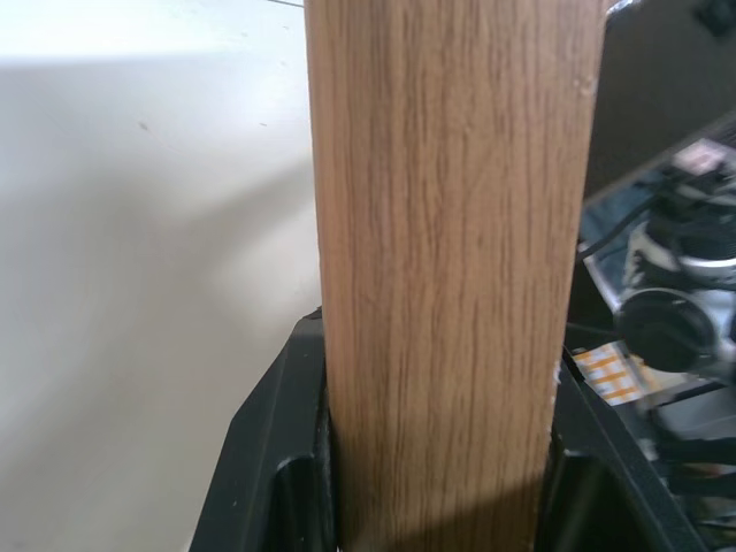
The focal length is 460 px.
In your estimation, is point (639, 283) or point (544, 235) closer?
point (544, 235)

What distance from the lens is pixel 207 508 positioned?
0.180 ft

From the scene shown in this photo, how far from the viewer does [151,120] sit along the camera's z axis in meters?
0.207

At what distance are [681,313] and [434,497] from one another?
12.22 inches

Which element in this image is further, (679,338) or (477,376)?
(679,338)

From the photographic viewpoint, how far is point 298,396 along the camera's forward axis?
0.065m

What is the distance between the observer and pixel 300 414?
62mm

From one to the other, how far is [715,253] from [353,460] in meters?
0.306

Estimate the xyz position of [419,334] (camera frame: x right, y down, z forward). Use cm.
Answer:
(0.6, 0.7, 5.8)

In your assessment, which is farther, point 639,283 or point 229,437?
point 639,283

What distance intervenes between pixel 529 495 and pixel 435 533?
1.4 centimetres

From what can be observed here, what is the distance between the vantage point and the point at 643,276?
12.27 inches

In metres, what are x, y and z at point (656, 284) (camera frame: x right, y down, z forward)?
(0.196, 0.005, 0.305)

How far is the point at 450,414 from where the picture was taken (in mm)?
59

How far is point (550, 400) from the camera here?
5.9 centimetres

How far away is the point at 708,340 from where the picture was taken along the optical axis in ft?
0.977

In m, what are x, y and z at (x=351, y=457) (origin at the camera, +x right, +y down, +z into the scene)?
(-0.002, 0.025, 0.063)

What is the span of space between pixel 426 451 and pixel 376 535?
0.052 feet

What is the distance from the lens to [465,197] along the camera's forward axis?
2.22 inches

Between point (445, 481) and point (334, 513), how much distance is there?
17 mm

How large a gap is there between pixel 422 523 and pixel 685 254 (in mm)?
300
